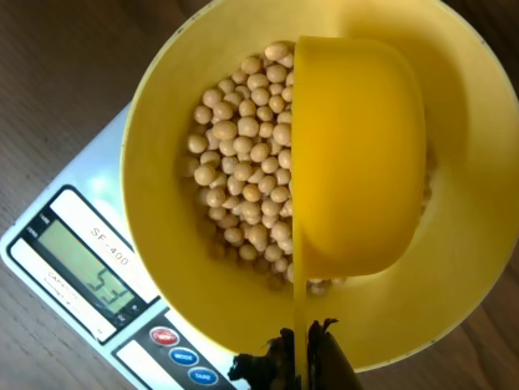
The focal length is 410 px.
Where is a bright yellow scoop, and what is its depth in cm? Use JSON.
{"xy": [357, 111], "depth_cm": 8.7}
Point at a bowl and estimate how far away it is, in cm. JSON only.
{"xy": [396, 307], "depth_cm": 14.5}
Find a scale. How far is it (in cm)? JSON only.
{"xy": [66, 251], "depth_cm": 19.2}
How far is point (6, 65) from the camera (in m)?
0.19
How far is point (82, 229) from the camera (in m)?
0.19
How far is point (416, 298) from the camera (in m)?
0.14
